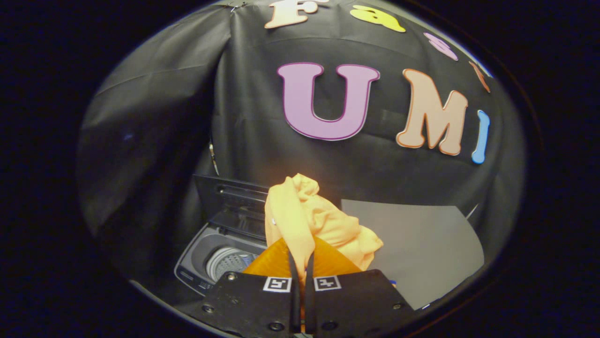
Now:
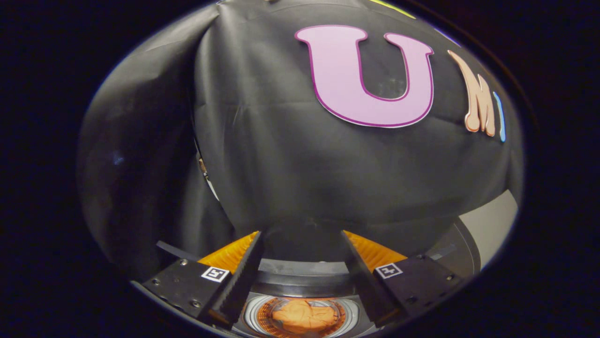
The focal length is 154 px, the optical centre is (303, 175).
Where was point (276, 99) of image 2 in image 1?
[266, 114]
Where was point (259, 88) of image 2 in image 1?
[258, 107]
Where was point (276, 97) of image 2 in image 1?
[266, 113]
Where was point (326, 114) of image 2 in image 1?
[290, 128]
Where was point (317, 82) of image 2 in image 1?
[285, 107]
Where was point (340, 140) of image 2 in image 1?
[297, 139]
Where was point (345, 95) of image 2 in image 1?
[302, 114]
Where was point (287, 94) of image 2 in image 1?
[272, 111]
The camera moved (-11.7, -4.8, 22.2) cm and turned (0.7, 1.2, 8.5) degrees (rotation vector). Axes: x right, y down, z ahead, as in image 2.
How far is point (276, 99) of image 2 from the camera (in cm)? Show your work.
In image 1: (266, 114)
Lens distortion: too large to triangulate
Depth ≈ 24.9 cm
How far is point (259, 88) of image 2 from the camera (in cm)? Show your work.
In image 1: (258, 107)
Lens distortion: too large to triangulate
Depth ≈ 23.9 cm
